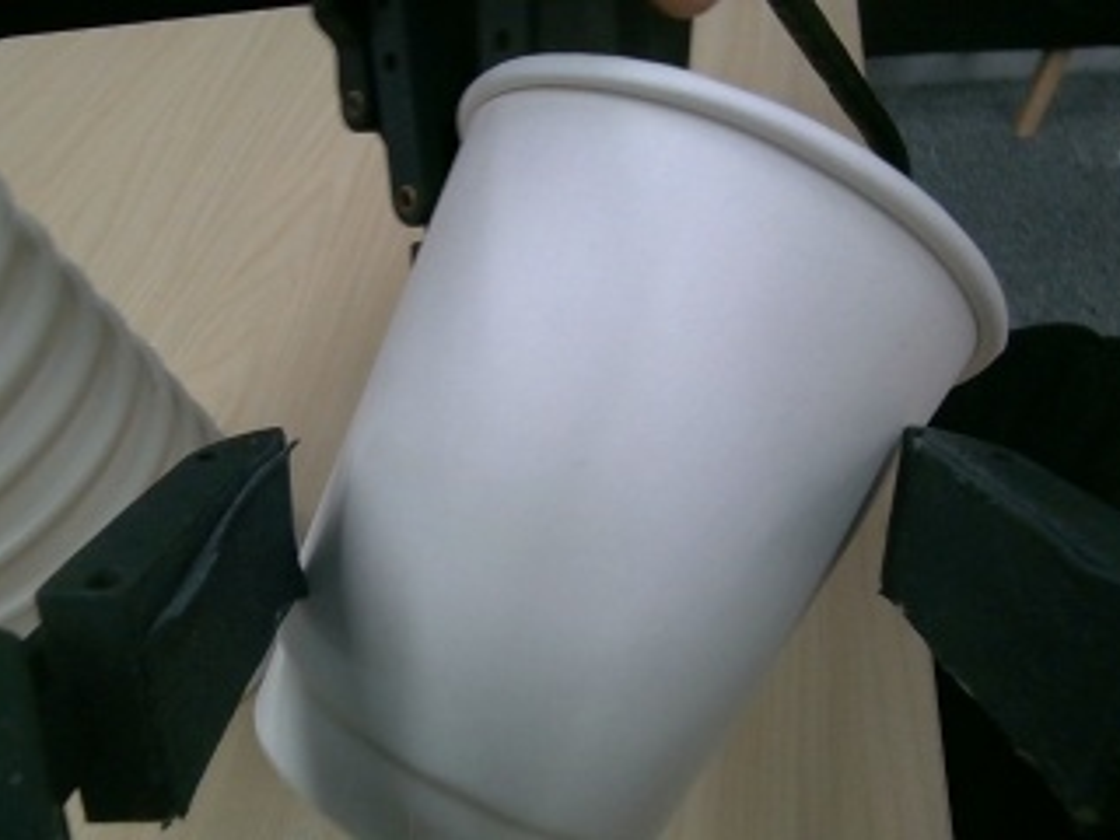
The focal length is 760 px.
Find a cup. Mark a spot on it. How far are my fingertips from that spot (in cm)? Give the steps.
Where the fingertips would meet: pixel (579, 470), depth: about 11.4 cm
Cup: pixel (614, 400), depth: about 9.4 cm
Ahead = object depth - fingertip depth = 9.4 - 11.4 = -2.0 cm
Right of the fingertips: about 0.3 cm
Down from the fingertips: about -1.0 cm
Total distance = sqrt(ahead^2 + right^2 + down^2) = sqrt((-2.0)^2 + 0.3^2 + (-1.0)^2) = 2.3 cm
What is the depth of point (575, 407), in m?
0.095
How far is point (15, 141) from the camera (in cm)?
44.7
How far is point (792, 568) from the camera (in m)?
0.091
